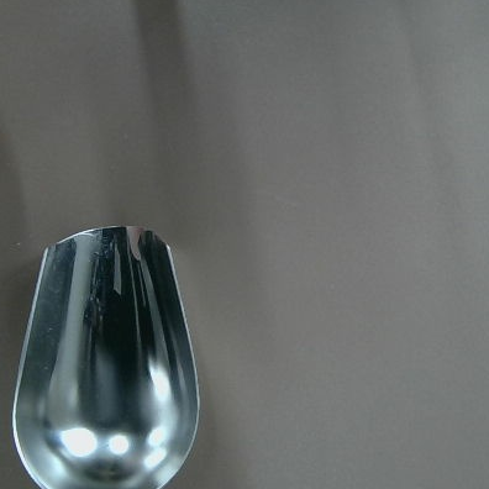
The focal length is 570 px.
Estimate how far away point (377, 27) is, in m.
0.332
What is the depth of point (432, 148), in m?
0.331
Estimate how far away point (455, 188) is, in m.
0.331
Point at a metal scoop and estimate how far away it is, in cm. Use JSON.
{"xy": [105, 377], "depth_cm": 30.5}
